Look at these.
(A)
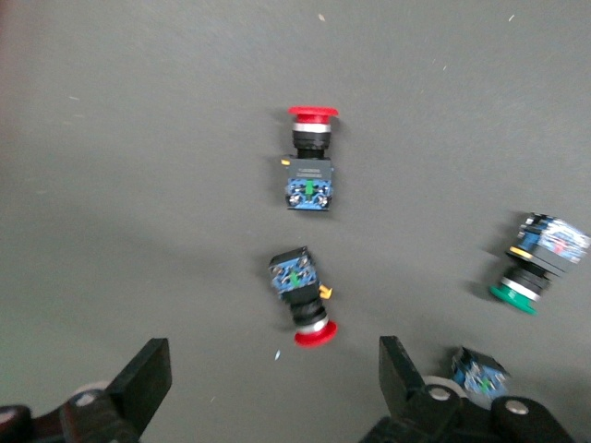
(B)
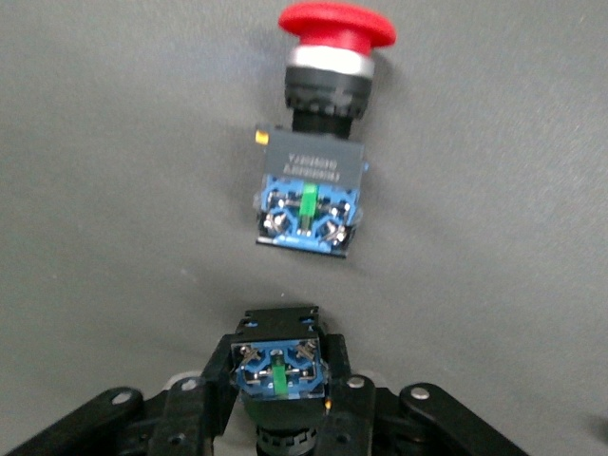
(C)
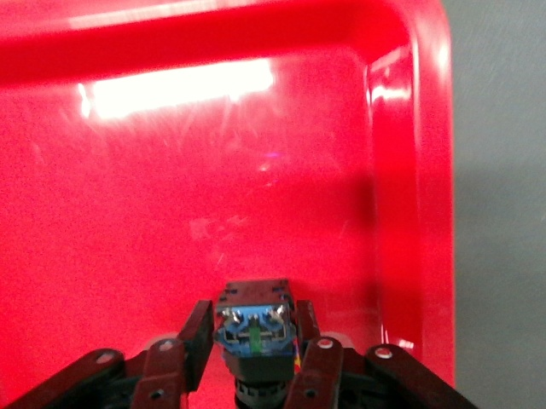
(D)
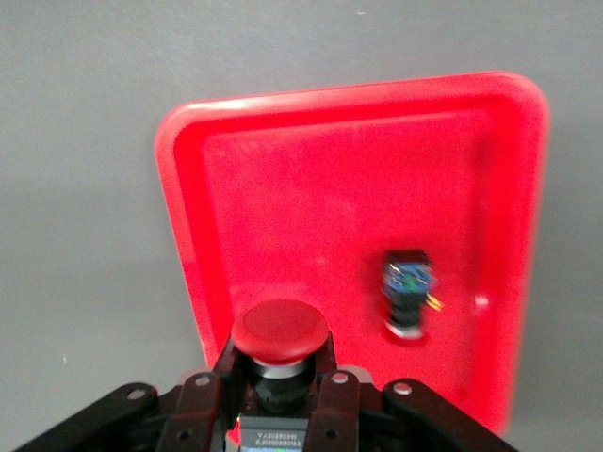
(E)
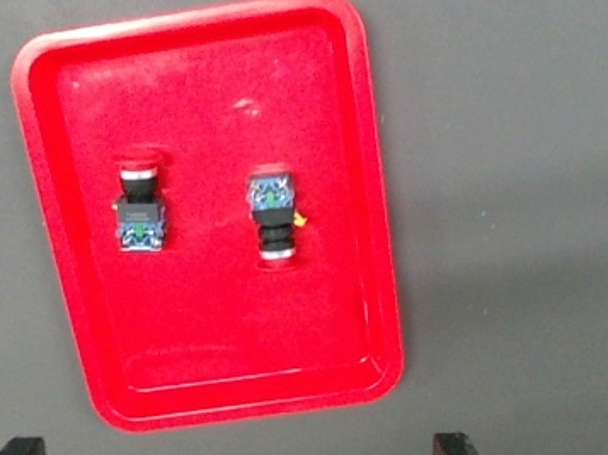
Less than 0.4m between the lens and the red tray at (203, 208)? no
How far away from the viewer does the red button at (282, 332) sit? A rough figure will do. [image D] 0.15m
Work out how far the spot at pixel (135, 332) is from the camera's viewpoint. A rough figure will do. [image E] 0.57m
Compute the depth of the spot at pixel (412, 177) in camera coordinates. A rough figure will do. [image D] 0.28m
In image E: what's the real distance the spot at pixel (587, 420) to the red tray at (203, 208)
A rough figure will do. 0.39m
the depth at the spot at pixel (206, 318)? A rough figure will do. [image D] 0.31m
